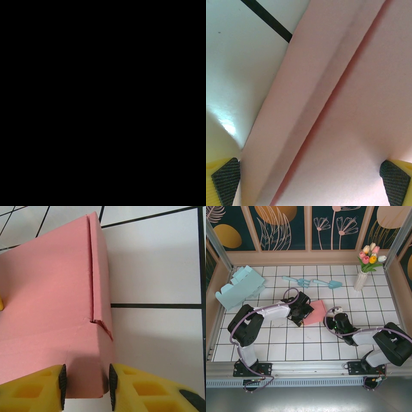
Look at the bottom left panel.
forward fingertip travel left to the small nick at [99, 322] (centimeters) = 1.9
